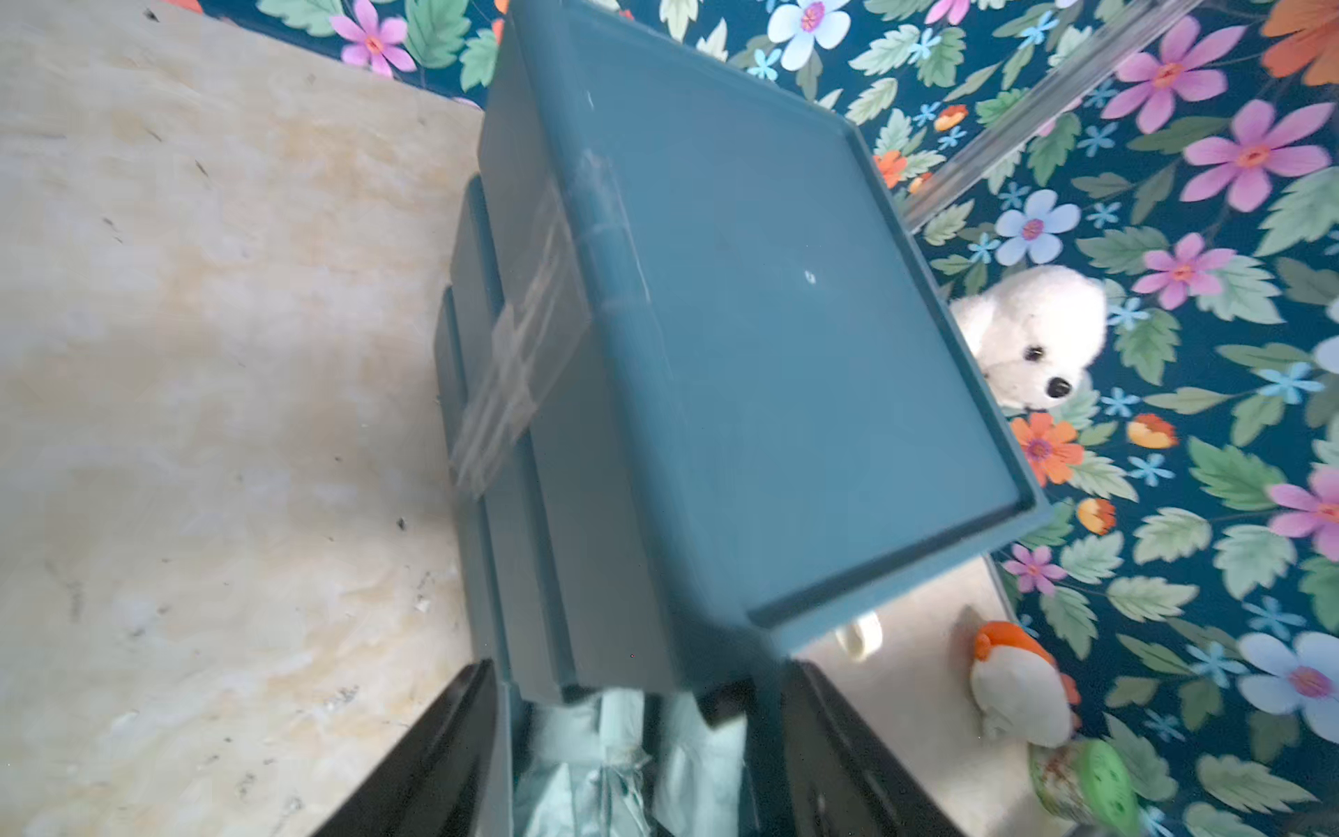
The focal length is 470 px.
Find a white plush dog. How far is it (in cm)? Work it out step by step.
Pixel: (1034, 326)
Edge pixels: (1014, 275), (1072, 391)
Span in the image = √((1072 − 1014)² + (391 − 275)²) = 130 px
Actual span ≈ 11.5 cm
Depth = focal length × actual span ÷ span in the image = 470 × 11.5 ÷ 130 = 41.6 cm
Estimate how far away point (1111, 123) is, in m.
0.547
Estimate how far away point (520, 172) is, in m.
0.160
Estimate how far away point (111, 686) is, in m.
0.200
